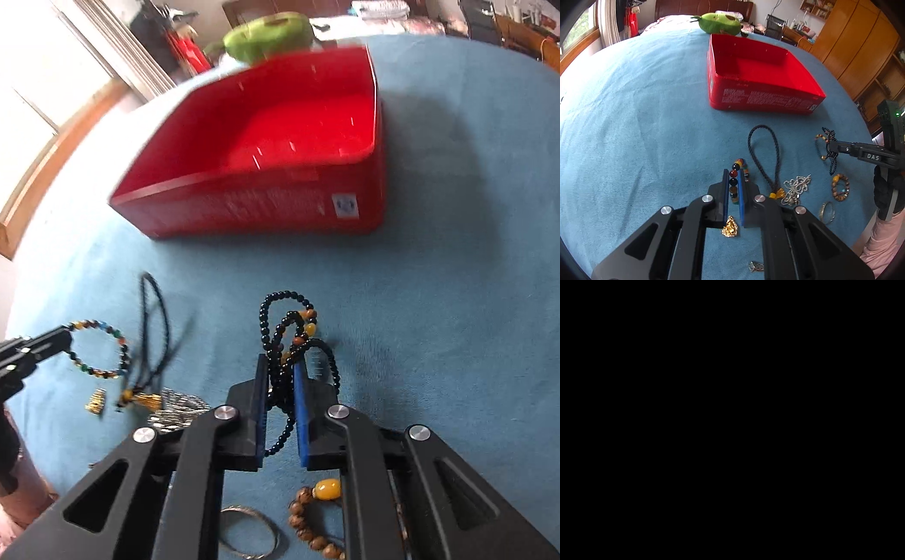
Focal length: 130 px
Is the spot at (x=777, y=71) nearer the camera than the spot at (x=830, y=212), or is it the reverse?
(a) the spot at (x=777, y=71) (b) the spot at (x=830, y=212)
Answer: b
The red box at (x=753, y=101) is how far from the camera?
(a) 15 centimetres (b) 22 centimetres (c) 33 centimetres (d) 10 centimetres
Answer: b
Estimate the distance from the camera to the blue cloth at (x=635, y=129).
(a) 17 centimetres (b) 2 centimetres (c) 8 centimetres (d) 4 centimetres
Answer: a
